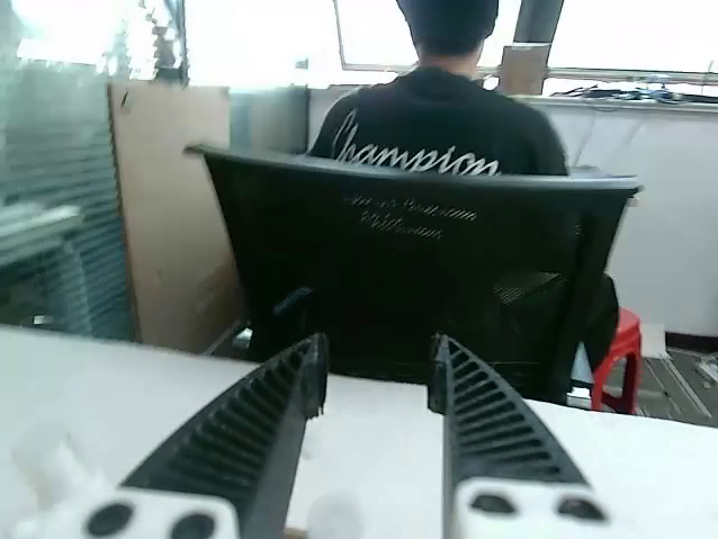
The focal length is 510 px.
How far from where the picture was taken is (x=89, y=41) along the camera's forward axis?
101.5 centimetres

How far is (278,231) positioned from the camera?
0.643 metres

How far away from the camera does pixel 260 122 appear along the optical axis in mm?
1618

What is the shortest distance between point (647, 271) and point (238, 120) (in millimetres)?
1662

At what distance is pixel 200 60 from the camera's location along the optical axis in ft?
4.376

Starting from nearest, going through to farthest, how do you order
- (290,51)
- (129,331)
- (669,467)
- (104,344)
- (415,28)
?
(669,467)
(104,344)
(415,28)
(129,331)
(290,51)

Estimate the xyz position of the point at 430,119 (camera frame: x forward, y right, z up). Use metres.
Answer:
(0.766, 0.108, 0.226)

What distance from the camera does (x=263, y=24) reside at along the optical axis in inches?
62.06

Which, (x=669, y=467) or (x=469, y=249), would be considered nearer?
(x=669, y=467)

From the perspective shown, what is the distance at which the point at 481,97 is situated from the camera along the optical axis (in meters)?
0.763

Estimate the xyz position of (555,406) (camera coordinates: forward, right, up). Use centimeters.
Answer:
(46.0, 17.9, -12.5)

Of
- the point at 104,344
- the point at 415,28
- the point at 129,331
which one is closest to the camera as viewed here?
the point at 104,344

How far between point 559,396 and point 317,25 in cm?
172.2

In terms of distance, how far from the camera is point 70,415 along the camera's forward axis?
434 millimetres

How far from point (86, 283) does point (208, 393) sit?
750 millimetres

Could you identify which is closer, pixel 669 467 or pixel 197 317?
pixel 669 467

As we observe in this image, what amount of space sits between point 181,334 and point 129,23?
748 mm

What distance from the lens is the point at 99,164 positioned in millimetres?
1077

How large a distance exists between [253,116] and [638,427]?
141.0cm

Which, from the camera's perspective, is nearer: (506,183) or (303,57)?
(506,183)

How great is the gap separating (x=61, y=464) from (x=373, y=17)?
189.0 cm

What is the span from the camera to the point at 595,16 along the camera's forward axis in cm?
183.0

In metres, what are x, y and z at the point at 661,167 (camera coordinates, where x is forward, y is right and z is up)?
(1.893, 1.136, 0.385)
